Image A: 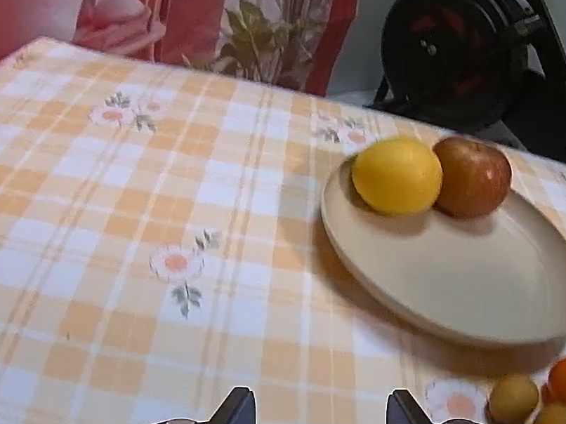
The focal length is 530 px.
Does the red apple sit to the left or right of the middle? right
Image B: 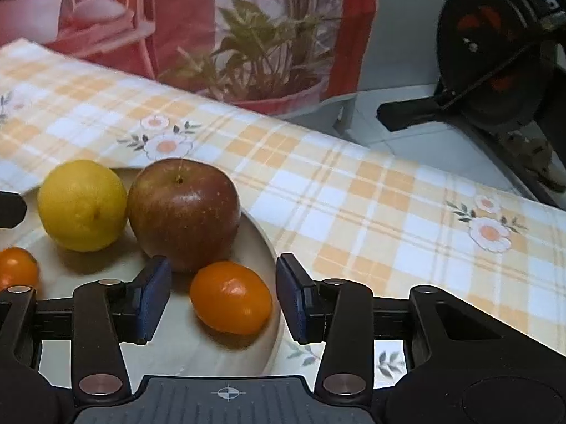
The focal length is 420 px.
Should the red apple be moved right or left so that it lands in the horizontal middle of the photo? right
